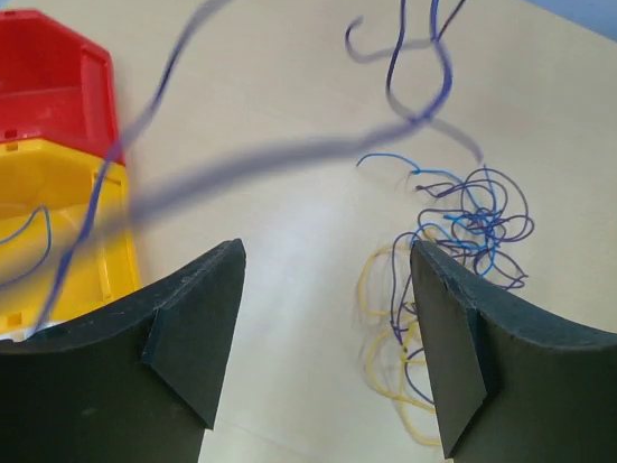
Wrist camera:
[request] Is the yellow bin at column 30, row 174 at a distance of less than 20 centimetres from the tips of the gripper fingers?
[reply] Nope.
